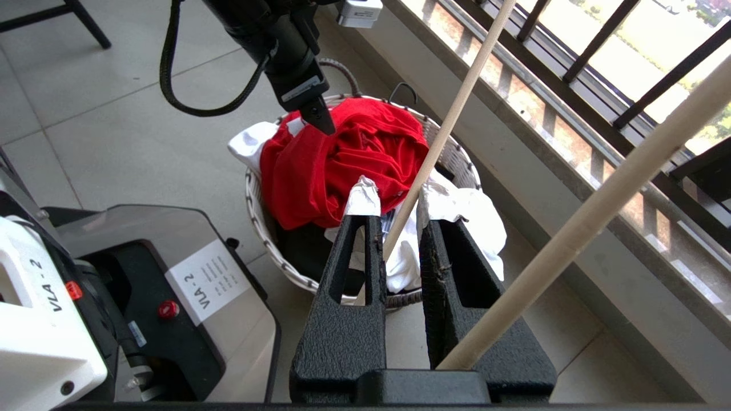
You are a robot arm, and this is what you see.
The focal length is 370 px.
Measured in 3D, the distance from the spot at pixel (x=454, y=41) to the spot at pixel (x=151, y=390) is 85.0 cm.
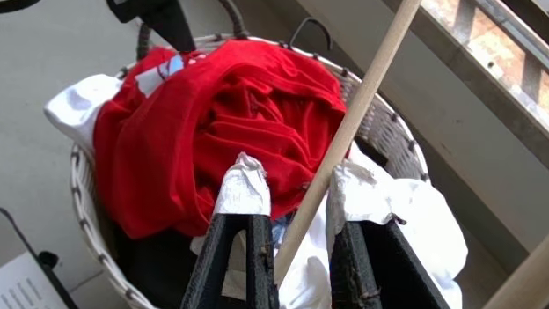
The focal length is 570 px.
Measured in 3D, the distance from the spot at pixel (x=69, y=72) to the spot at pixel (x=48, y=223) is 28.3 cm.
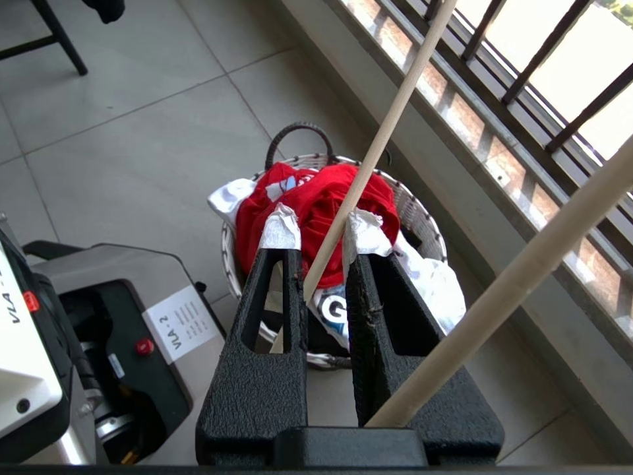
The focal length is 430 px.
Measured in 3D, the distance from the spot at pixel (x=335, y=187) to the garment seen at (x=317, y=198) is 4.4 cm.
